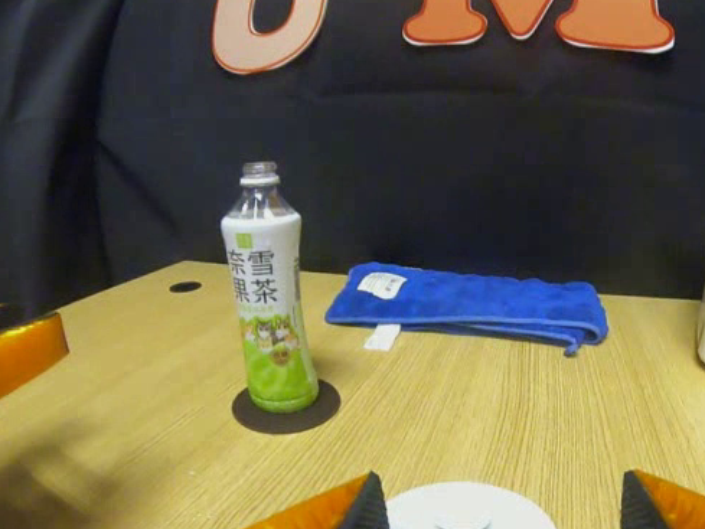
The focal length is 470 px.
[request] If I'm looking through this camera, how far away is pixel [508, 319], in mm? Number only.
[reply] 494
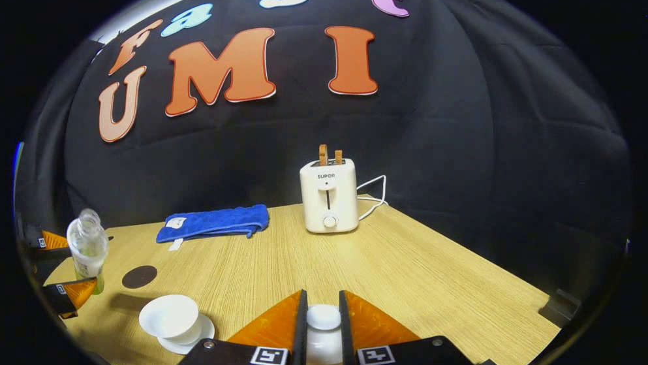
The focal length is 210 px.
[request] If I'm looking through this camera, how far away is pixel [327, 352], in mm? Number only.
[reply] 77
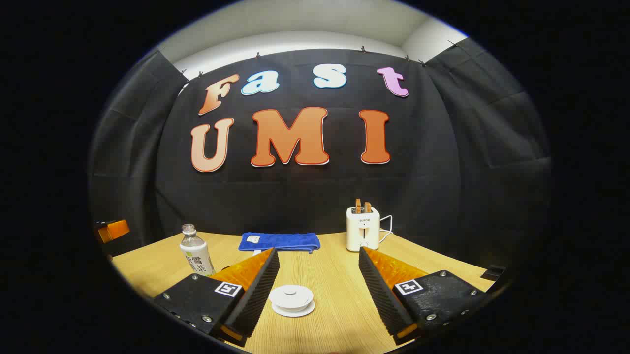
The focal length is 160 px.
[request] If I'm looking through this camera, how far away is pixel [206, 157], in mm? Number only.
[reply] 691
